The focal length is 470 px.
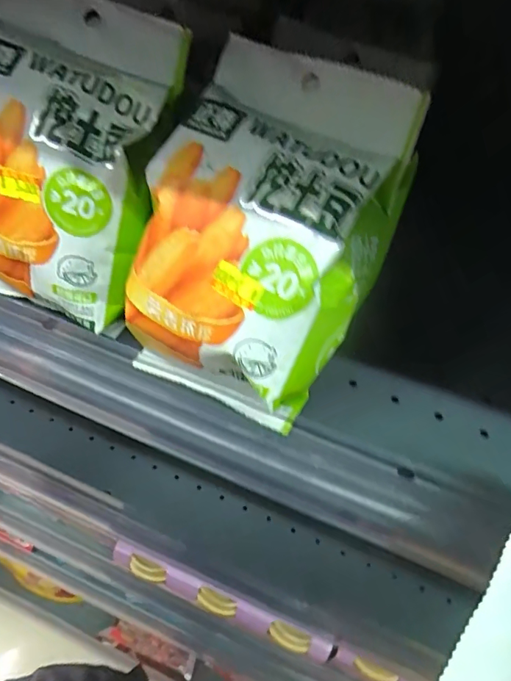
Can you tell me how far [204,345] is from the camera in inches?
8.06

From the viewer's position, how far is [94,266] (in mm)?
235

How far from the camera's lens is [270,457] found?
9.83 inches

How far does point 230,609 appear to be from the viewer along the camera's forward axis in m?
0.489

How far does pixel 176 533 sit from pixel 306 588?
133 mm

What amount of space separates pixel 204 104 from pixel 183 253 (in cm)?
6.3

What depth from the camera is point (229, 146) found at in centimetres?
19.0

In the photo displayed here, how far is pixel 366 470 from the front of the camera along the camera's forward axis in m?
0.240

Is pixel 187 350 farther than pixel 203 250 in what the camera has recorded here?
Yes

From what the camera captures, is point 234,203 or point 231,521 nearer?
point 234,203

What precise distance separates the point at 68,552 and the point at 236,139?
0.641 metres

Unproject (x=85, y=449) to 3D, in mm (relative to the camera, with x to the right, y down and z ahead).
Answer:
(-176, 114, 486)

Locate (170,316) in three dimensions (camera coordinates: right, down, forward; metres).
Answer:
(-0.038, -0.010, 0.208)

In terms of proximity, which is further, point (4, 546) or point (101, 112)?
point (4, 546)

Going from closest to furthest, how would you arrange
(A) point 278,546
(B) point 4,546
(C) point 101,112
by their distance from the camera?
(C) point 101,112, (A) point 278,546, (B) point 4,546

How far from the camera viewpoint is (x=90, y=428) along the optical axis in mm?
480

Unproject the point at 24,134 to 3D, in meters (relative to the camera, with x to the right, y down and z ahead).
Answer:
(-0.101, -0.091, 0.205)

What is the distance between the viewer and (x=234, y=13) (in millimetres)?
329

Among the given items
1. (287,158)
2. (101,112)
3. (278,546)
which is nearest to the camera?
(287,158)

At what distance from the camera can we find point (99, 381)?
271mm

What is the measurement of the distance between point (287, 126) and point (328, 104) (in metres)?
0.019

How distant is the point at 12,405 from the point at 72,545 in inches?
10.13

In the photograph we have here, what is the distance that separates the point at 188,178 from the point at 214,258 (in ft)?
0.114
